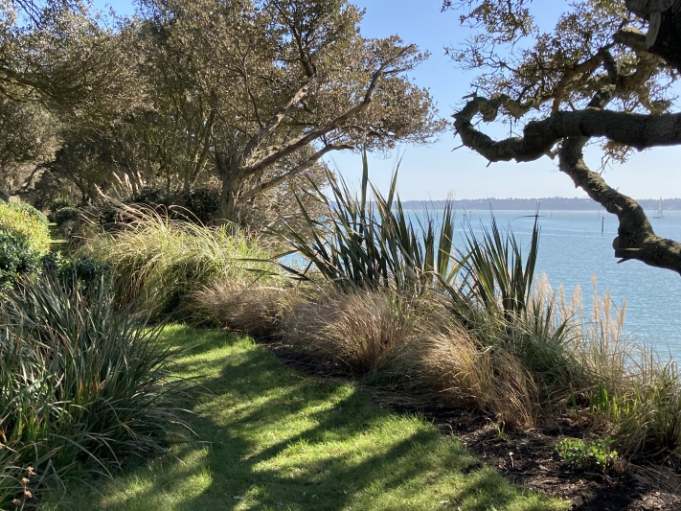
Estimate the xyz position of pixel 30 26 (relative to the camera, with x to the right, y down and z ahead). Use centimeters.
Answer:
(-655, -483, 1164)

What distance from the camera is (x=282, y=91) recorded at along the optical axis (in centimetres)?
1442

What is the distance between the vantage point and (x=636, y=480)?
11.5 ft

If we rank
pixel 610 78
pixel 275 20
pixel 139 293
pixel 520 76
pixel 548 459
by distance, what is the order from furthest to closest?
pixel 275 20 > pixel 139 293 > pixel 520 76 > pixel 610 78 > pixel 548 459

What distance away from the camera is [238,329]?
25.7 feet

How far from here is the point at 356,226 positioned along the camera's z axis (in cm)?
720

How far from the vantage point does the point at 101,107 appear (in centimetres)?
1382

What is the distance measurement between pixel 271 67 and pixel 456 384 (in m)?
10.7

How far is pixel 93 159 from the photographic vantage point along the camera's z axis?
1067 inches

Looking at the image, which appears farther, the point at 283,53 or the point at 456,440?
the point at 283,53

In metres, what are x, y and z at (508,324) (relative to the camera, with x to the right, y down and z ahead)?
(1.58, 0.65, 5.18)

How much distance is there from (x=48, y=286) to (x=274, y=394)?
2.25 m

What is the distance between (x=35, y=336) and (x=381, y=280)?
12.3ft

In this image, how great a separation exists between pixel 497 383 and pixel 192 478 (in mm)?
2566

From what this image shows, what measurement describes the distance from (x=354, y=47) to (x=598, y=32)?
882 centimetres

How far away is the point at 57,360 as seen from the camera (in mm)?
3820

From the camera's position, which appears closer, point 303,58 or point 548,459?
point 548,459

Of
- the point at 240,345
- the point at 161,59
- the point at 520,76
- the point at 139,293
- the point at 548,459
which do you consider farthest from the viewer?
the point at 161,59

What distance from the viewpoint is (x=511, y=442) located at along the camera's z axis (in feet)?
13.5

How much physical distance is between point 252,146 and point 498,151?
9545 millimetres

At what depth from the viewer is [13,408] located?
342 centimetres

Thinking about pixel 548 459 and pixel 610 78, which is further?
pixel 610 78

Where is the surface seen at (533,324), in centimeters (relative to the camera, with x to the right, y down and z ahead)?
(183, 66, 524)
